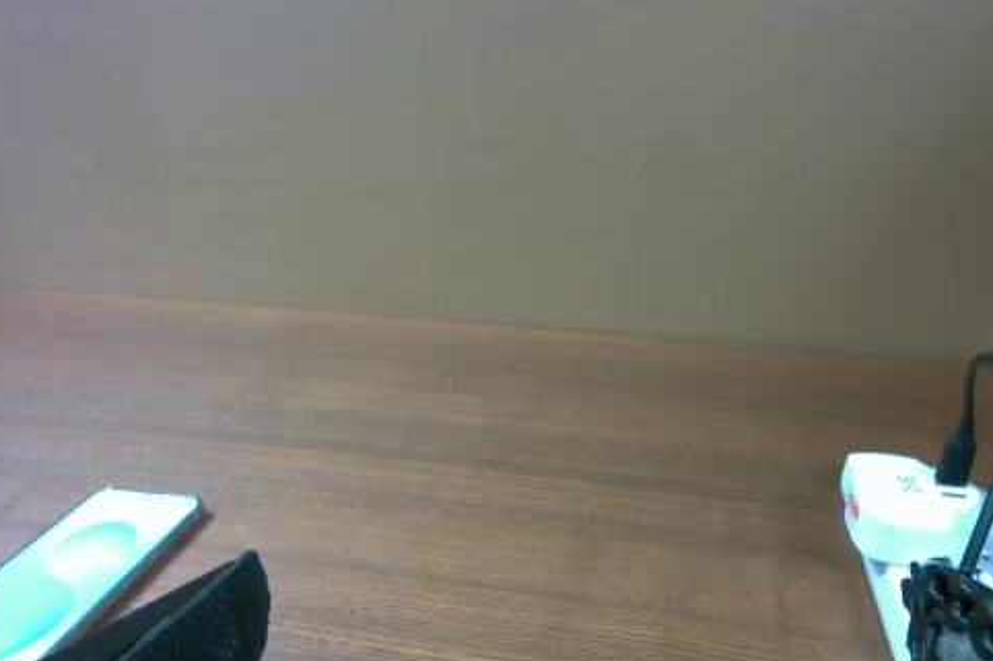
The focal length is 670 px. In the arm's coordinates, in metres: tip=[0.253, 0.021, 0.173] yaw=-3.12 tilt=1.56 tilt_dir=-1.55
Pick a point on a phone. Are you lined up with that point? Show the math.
Phone: pixel (54, 587)
Spot straight below the gripper: below the image
Error right in the image ≈ -0.256 m
Error up in the image ≈ 0.170 m
Image right, in the arm's axes = (cos(yaw), sin(yaw)) = (cos(-3.12), sin(-3.12)) = (-1.000, -0.022)
Image up, in the arm's axes = (-sin(yaw), cos(yaw)) = (0.022, -1.000)
Move = error right × image right + error up × image up = -0.256 × (-1.000, -0.022) + 0.170 × (0.022, -1.000) = (0.260, -0.164) m
Target = tip + move = (0.253, 0.021) + (0.260, -0.164) = (0.513, -0.143) m
Length of the move = √(0.260² + (-0.164)²) = 0.307 m
Lined up (within 0.02 m)? 0.307 ≥ 0.02, so no
